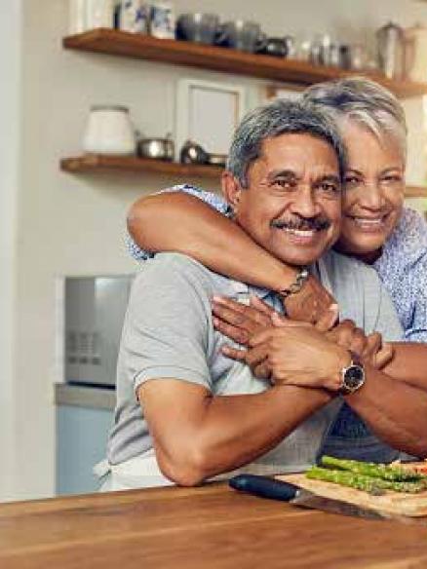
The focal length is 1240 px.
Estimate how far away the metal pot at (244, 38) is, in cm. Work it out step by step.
Edges: (218, 36), (264, 36)
Real span ≈ 16.3 cm
Span in the image = 264 - 218 = 46 px
Depth = focal length × real span / span in the image = 1240 × 16.3 / 46 = 439.4 cm
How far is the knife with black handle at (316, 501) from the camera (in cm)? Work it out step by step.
Edges: (230, 478), (388, 518)
Real span ≈ 22.7 cm
Span in the image = √((388 - 230)² + (518 - 478)²) = 163 px
Depth = focal length × real span / span in the image = 1240 × 22.7 / 163 = 172.7 cm
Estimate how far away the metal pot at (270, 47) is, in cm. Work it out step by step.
Edges: (256, 45), (288, 48)
Real span ≈ 11.8 cm
Span in the image = √((288 - 256)² + (48 - 45)²) = 32 px
Depth = focal length × real span / span in the image = 1240 × 11.8 / 32 = 457.2 cm
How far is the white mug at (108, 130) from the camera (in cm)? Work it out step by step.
Edges: (81, 138), (136, 138)
Real span ≈ 17.8 cm
Span in the image = 136 - 81 = 55 px
Depth = focal length × real span / span in the image = 1240 × 17.8 / 55 = 401.3 cm
